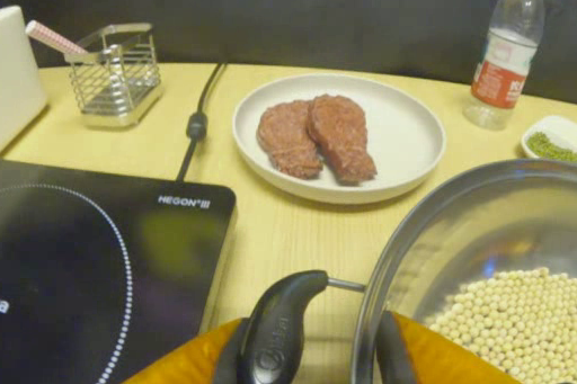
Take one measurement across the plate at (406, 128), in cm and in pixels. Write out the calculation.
Physical size ~ 21.5 cm
Edges: (234, 138), (444, 138)
Size in the image = 444 - 234 = 210 px
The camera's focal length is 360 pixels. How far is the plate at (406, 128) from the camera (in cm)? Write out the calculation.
Distance from the camera = focal length * physical size / size in the image = 360 * 21.5 / 210 = 36.9 cm
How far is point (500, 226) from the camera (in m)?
0.22
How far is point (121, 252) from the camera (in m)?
0.19
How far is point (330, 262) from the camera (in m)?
0.26
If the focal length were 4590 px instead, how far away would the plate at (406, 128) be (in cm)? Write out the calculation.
Distance from the camera = focal length * physical size / size in the image = 4590 * 21.5 / 210 = 469.9 cm
